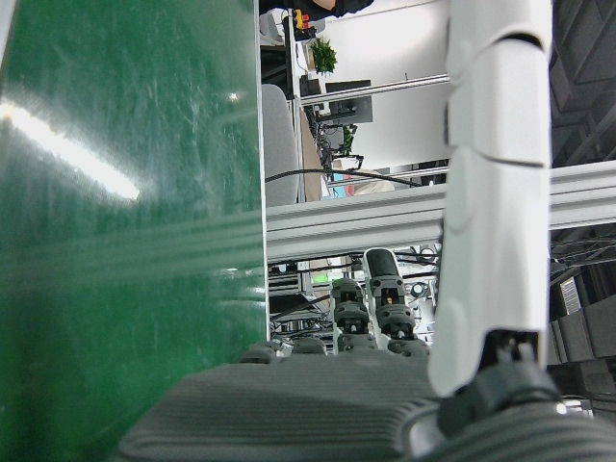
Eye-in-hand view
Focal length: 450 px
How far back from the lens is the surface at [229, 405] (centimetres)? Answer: 8.5
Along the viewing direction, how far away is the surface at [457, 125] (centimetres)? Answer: 7.3
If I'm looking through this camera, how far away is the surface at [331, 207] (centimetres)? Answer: 52.2
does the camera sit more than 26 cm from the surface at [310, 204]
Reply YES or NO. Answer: YES
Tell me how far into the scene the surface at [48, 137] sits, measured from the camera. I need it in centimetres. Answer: 11.6
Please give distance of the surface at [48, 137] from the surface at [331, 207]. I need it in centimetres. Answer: 41.7
